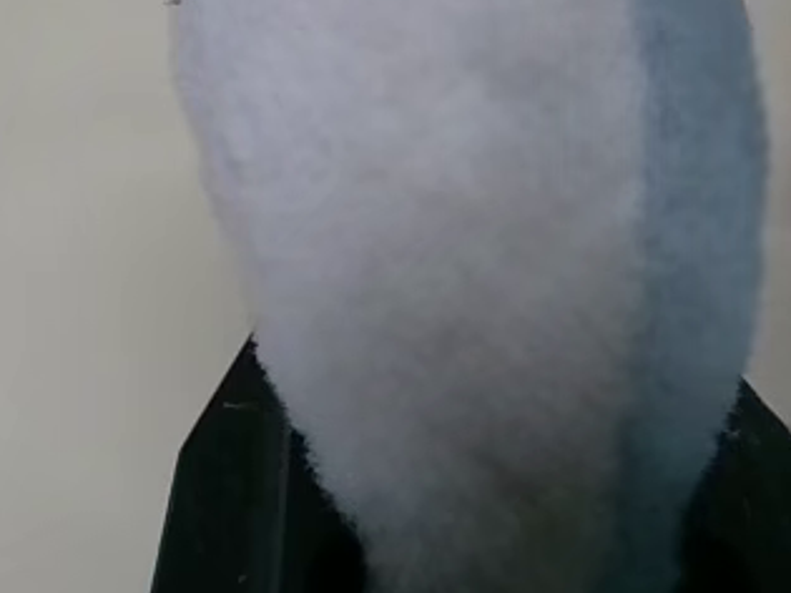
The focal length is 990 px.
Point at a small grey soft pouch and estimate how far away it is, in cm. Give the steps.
Pixel: (435, 104)
Endpoints: (222, 228), (756, 83)
Size in pixels = sqrt((756 - 222)^2 + (228 - 83)^2) = 553 px
True size: about 3.4 cm
Depth = focal length * true size / size in pixels = 990 * 3.4 / 553 = 6.1 cm
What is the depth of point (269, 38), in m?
0.06
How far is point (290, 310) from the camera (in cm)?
6.1
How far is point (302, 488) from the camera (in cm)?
6.1
